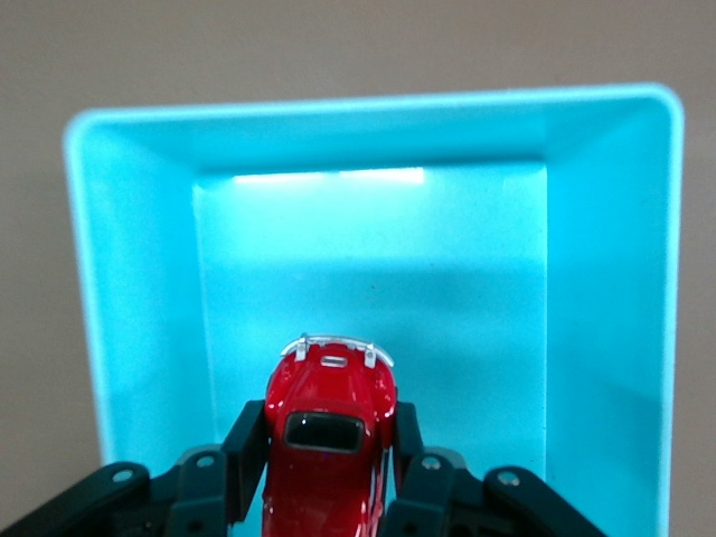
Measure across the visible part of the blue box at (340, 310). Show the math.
Real size ~ 24.0 cm
Opposite edges: (85, 310), (675, 310)
Size in the image = 675 - 85 = 590 px
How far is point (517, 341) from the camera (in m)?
0.28
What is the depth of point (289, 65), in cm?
25.8
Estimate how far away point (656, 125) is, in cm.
17.1
